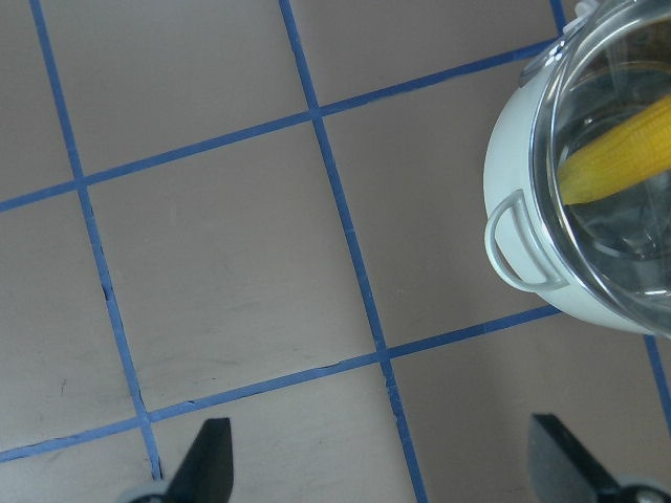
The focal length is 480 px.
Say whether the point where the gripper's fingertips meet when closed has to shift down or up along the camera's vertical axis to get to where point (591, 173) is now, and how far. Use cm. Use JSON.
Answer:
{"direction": "up", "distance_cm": 11.6}

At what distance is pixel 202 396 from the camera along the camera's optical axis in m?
0.464

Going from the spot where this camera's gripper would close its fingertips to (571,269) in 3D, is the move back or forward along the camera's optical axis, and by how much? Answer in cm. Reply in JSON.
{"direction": "forward", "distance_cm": 15.5}

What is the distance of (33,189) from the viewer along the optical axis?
473mm

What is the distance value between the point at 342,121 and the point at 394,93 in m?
0.055

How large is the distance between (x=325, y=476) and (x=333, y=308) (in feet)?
0.520

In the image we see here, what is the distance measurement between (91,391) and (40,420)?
0.060 m

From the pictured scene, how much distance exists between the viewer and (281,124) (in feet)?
1.516

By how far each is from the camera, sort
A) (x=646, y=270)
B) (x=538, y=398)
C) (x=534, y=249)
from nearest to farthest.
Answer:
(x=534, y=249), (x=646, y=270), (x=538, y=398)

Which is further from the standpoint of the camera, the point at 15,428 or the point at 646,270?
the point at 15,428

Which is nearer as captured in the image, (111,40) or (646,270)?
(646,270)

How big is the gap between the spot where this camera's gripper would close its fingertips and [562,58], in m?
0.281

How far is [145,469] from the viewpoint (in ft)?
1.528

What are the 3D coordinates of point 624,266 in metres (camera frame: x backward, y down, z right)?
(-0.397, 0.013, 0.233)

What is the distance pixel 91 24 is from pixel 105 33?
0.016 meters

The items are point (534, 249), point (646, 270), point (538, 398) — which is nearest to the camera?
point (534, 249)

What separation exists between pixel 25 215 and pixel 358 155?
13.00 inches

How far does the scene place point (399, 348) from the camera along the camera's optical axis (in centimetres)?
45.5

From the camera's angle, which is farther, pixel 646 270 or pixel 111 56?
pixel 111 56

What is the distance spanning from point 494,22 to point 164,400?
476 millimetres

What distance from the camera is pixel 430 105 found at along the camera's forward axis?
455 millimetres

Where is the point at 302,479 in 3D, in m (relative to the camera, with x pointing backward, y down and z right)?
(-0.458, 0.217, -0.036)

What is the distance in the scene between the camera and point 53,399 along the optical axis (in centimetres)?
47.1

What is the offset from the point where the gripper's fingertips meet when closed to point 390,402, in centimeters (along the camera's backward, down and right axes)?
(-29.4, 8.5, 3.5)

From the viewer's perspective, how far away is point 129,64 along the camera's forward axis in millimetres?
470

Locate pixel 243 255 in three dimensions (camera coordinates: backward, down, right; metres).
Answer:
(-0.463, 0.004, -0.092)

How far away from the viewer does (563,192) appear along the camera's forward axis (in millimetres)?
373
